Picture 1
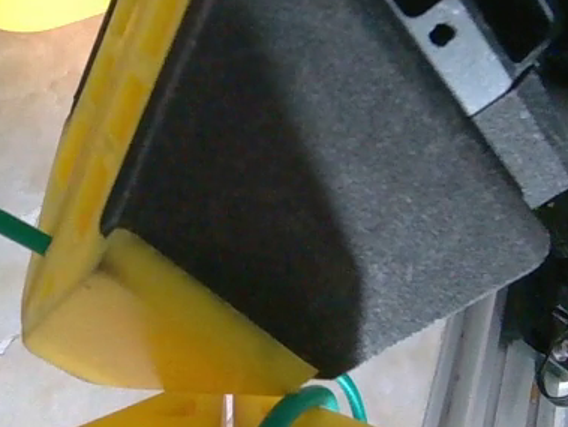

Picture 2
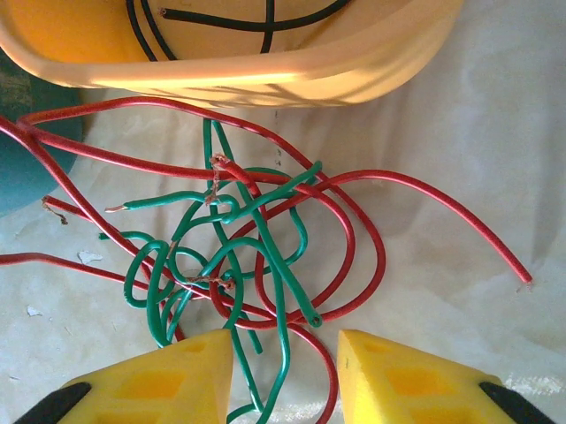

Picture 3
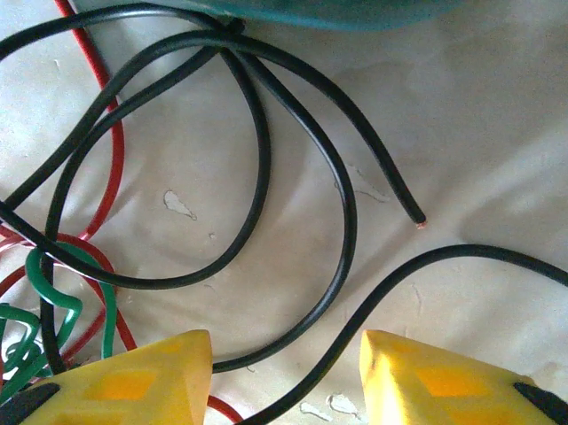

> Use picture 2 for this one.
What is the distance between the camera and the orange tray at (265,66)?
79 millimeters.
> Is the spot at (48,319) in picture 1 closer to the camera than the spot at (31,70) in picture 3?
Yes.
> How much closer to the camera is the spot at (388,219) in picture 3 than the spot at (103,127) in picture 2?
88 millimeters.
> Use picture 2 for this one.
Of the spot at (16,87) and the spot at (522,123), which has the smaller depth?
The spot at (522,123).
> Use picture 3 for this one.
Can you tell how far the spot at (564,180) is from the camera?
81 millimeters.
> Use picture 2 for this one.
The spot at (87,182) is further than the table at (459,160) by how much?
59 millimeters.
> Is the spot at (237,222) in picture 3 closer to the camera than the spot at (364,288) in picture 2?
Yes.
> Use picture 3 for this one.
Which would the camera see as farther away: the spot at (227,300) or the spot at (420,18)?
The spot at (227,300).
